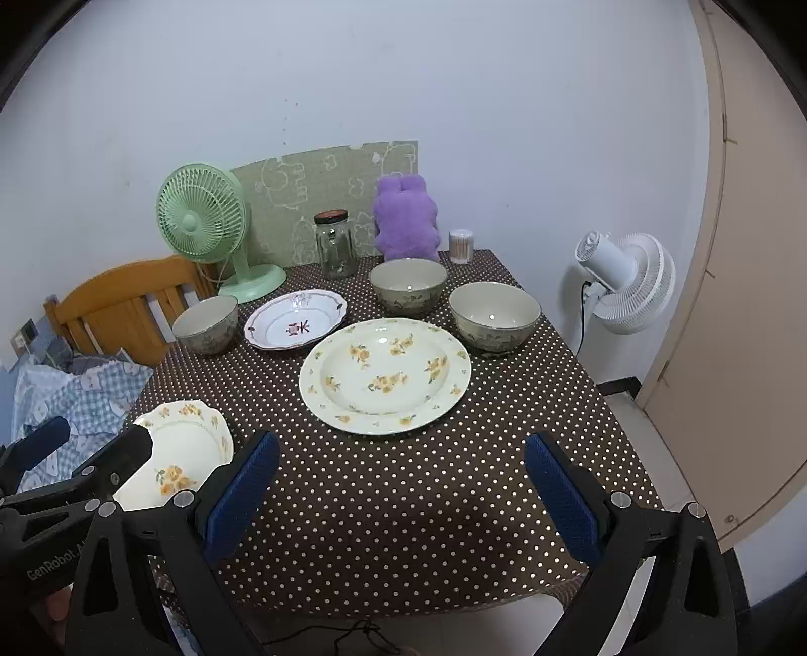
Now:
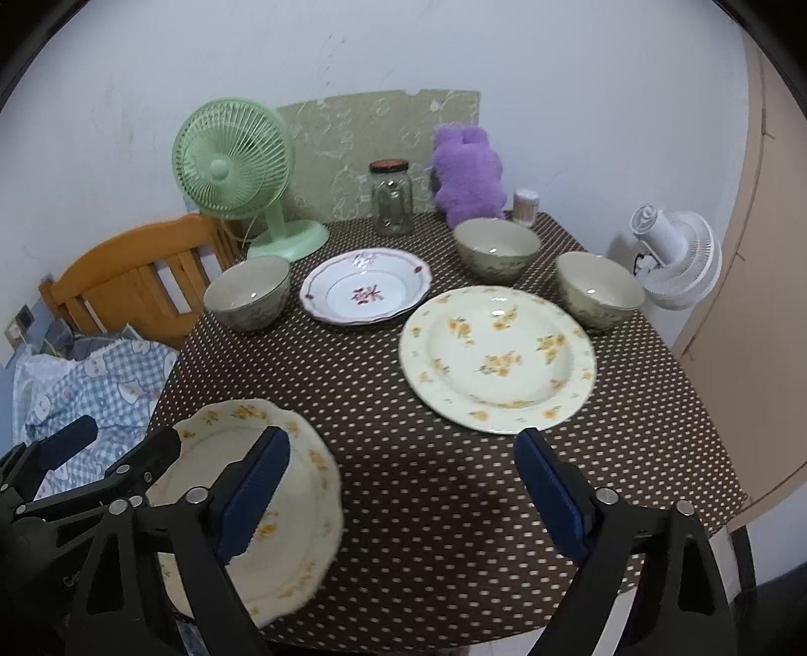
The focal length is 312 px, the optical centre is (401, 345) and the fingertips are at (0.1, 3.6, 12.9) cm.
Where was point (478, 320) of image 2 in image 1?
[377, 347]
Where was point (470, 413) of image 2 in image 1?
[336, 416]
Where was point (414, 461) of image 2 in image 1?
[297, 454]
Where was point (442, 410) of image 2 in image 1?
[315, 413]
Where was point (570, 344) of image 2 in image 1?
[450, 364]
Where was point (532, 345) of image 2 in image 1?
[422, 367]
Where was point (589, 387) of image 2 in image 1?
[455, 400]
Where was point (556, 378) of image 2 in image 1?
[430, 393]
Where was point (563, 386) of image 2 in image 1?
[428, 399]
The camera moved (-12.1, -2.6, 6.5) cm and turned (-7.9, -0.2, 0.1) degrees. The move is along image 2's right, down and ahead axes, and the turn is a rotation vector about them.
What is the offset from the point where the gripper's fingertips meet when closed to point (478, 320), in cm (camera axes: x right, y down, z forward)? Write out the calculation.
In image 1: (377, 347)
Lens distortion: small
Without the rotation = (377, 347) rotated by (7.9, 0.2, -0.1) degrees = (378, 304)
Shift in x = 378 - 478 = -100 px
Pixels from centre = 378 - 401 = -23 px
Depth = (focal length * move right - pixels from centre * move ahead) / shift = (312 * (-12.1) - (-23) * 6.5) / (-100) = (-3775.2 - (-149.5)) / (-100) = -3625.7 / (-100) = 36.3 cm
Right of the camera ≈ 9.2 cm
Down from the camera ≈ -3.1 cm
From the fingertips = (right, down, depth) - fingertips = (9.2, -3.1, 36.3) - (0.1, 3.6, 12.9) = (9.1, -6.7, 23.4) cm
Between the fingers? no
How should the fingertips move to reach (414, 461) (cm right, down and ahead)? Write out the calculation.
In image 1: (297, 454)
Lens distortion: too large to triangulate
Estimated depth ≈ 25.6 cm
Right of the camera ≈ 1.2 cm
Down from the camera ≈ 10.0 cm
From the fingertips = (right, down, depth) - fingertips = (1.2, 10.0, 25.6) - (0.1, 3.6, 12.9) = (1.1, 6.4, 12.7) cm
Between the fingers? no
